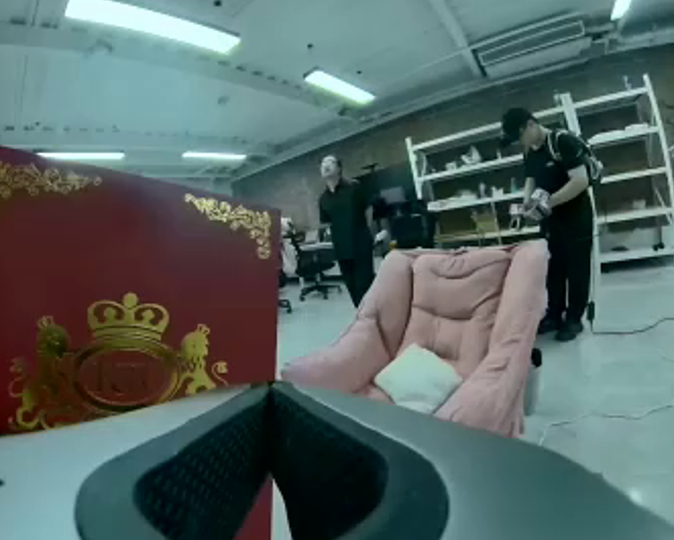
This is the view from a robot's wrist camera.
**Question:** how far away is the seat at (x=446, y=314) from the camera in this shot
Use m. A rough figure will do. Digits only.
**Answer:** 1.07

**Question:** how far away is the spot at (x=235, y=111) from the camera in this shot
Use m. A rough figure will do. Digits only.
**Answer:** 3.56

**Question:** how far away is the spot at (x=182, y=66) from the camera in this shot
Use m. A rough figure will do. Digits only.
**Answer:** 2.14

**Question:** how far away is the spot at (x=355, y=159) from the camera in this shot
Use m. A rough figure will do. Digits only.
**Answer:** 4.80

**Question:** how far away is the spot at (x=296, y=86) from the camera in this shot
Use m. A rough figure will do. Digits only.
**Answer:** 3.31

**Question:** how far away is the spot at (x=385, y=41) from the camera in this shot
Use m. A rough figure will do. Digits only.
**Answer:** 2.69

